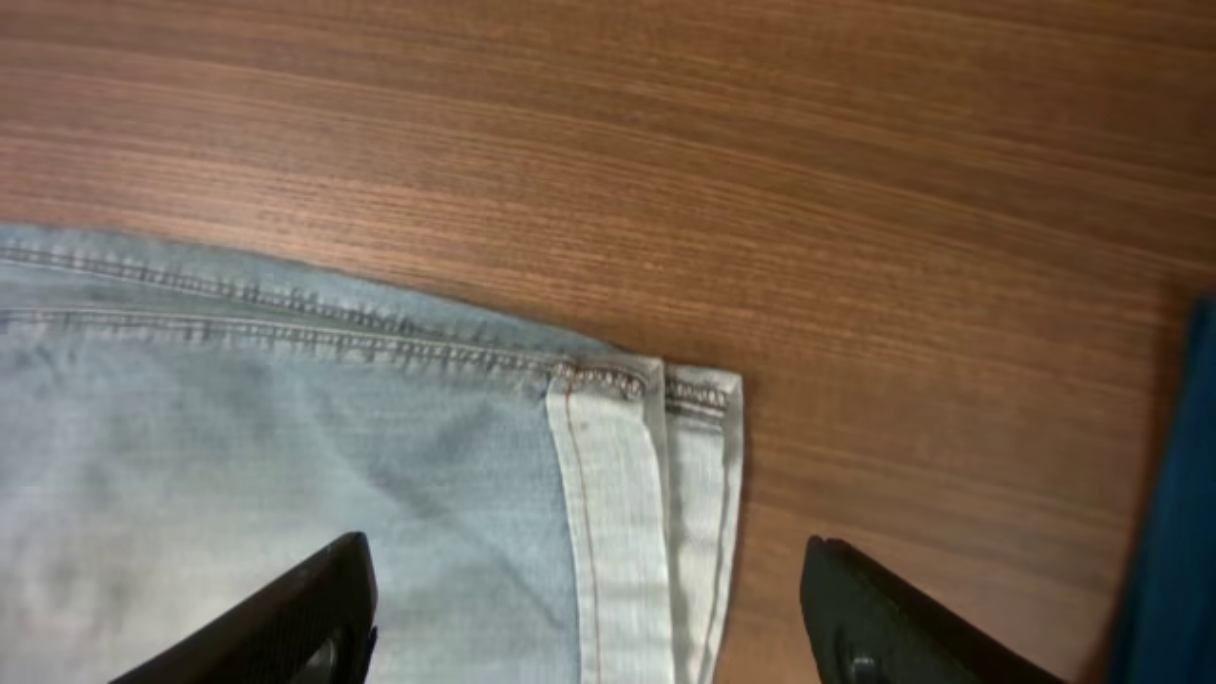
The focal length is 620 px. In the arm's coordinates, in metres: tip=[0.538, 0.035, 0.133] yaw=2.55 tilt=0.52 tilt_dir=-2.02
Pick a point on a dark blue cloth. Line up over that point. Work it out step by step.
Dark blue cloth: pixel (1163, 654)
Where the gripper would land: (633, 463)
Offset right in the image: about 0.175 m
Offset up in the image: about -0.060 m
Image right, in the arm's axes = (cos(yaw), sin(yaw)) = (cos(2.55), sin(2.55)) = (-0.830, 0.558)
Image up, in the arm's axes = (-sin(yaw), cos(yaw)) = (-0.558, -0.830)
Move = offset right * image right + offset up * image up = 0.175 * (-0.830, 0.558) + (-0.060) * (-0.558, -0.830) = (-0.112, 0.147) m
Goal = tip + move = (0.538, 0.035) + (-0.112, 0.147) = (0.426, 0.182) m
Distance to move = sqrt((-0.112)^2 + 0.147^2) = 0.185 m
Lined up before moving (within 0.02 m)? 0.185 >= 0.02, so no
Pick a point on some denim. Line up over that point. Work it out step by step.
Denim: pixel (263, 405)
Where the gripper would land: (633, 463)
Offset right in the image: about -0.152 m
Offset up in the image: about 0.020 m
Image right, in the arm's axes = (cos(yaw), sin(yaw)) = (cos(2.55), sin(2.55)) = (-0.830, 0.558)
Image up, in the arm's axes = (-sin(yaw), cos(yaw)) = (-0.558, -0.830)
Move = offset right * image right + offset up * image up = -0.152 * (-0.830, 0.558) + 0.020 * (-0.558, -0.830) = (0.115, -0.101) m
Goal = tip + move = (0.538, 0.035) + (0.115, -0.101) = (0.653, -0.066) m
Distance to move = sqrt(0.115^2 + (-0.101)^2) = 0.153 m
Lined up before moving (within 0.02 m)? 0.153 >= 0.02, so no
